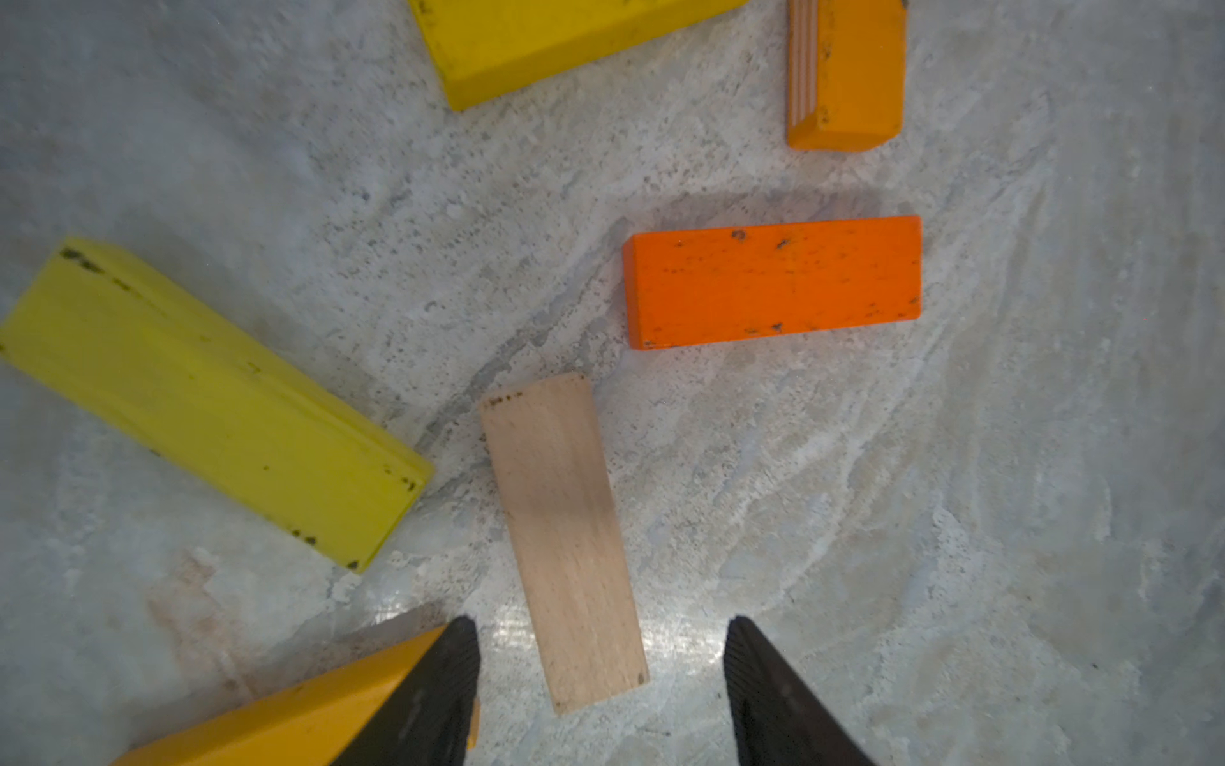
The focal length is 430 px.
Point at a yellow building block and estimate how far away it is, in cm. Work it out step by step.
Pixel: (848, 36)
Edges: (788, 73), (904, 76)
Apparent size = √((904 − 788)² + (76 − 73)²) = 116 px
Physical size ≈ 3.2 cm
Depth = focal length × physical size ÷ apparent size = 430 × 3.2 ÷ 116 = 11.9 cm
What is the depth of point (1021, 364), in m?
0.156
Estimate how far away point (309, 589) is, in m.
0.121
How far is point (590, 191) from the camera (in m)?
0.122
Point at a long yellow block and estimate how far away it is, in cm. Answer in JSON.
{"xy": [300, 724], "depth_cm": 11.0}
